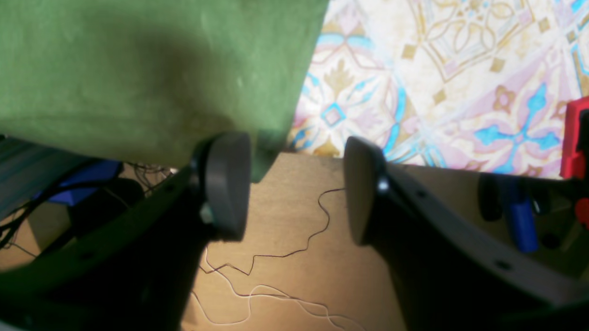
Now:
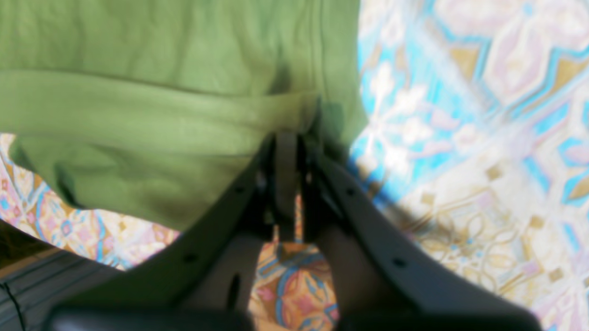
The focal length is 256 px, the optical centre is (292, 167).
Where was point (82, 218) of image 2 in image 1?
out of view
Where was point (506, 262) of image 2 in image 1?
[508, 13]
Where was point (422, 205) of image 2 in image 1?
out of view
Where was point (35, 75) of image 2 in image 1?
out of view
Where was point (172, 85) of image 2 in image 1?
out of view
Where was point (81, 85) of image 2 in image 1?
out of view
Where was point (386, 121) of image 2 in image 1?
out of view
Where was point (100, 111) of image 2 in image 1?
out of view
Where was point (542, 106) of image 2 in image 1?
out of view
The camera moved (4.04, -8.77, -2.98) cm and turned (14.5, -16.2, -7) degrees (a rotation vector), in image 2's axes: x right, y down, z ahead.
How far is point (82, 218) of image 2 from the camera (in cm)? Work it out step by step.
Same point in image 1: out of view, so can't triangulate
Depth ≈ 22.5 cm
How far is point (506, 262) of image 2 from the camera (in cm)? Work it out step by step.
Same point in image 1: (508, 13)
Lens distortion: small
With the camera's turn undone = (508, 13) rotated by (-14.5, 16.2, 7) degrees = (652, 91)
Shift in y = 91 − 262 = -171 px
Pixels from centre = 91 − 167 = -76 px
Depth = (focal length × move down − pixels from centre × move ahead) / shift = (256 × (-8.77) − (-76) × (-2.98)) / (-171) = (-2245.12 − 226.48) / (-171) = -2471.6 / (-171) = 14.5 cm
